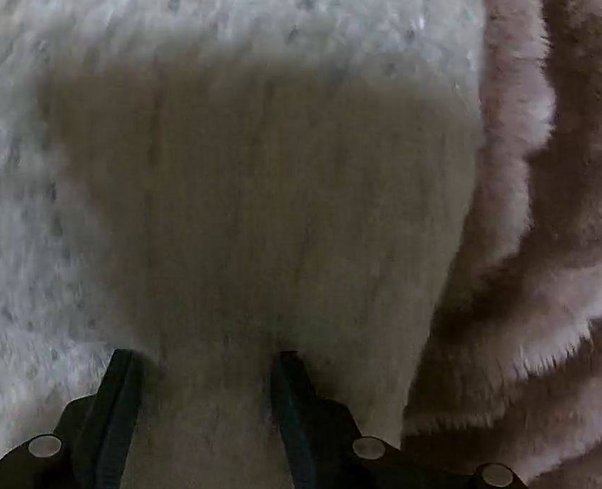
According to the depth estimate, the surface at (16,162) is 8.6 cm from the camera.
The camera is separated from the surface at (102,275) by 9.8 cm.
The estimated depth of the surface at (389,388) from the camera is 11.3 cm.
